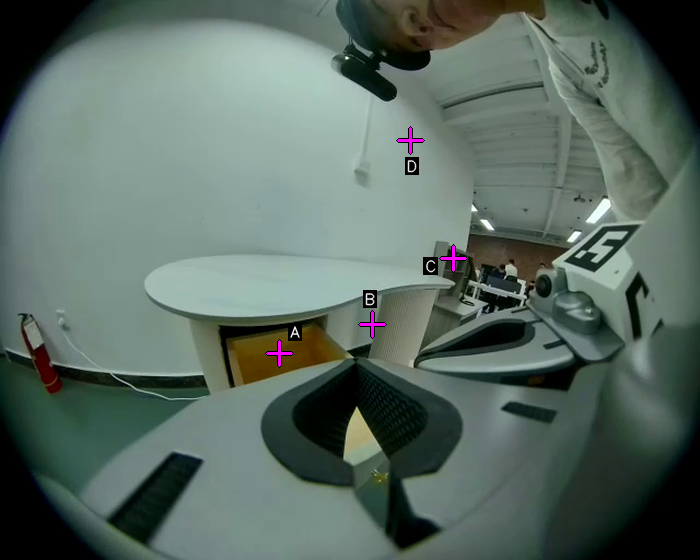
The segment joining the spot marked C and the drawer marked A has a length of 183.7 centimetres.
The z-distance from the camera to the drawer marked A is 37.3 centimetres.
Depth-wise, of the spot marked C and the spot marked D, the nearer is the spot marked D.
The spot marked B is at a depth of 126.0 centimetres.
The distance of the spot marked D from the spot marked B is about 150.6 centimetres.
